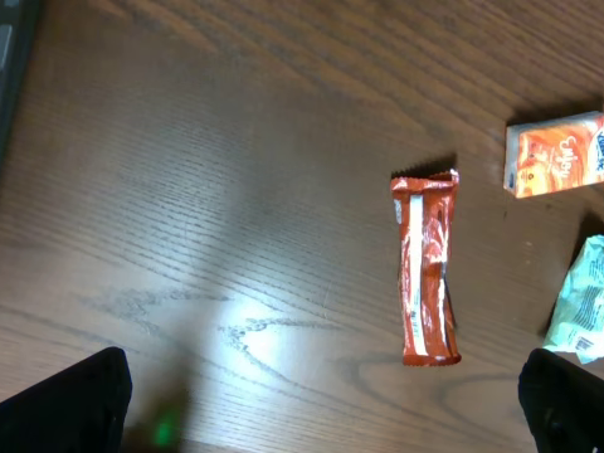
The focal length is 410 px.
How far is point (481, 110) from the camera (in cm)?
31.3
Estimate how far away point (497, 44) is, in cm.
29.7
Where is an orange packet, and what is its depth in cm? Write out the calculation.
Position in the image: (560, 149)
Edges: (554, 121), (565, 189)
Span in the image = sqrt((565 - 554)^2 + (189 - 121)^2) = 69 px
Actual span ≈ 5.2 cm
Depth = focal length * actual span / span in the image = 410 * 5.2 / 69 = 30.9 cm
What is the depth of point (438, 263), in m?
0.34
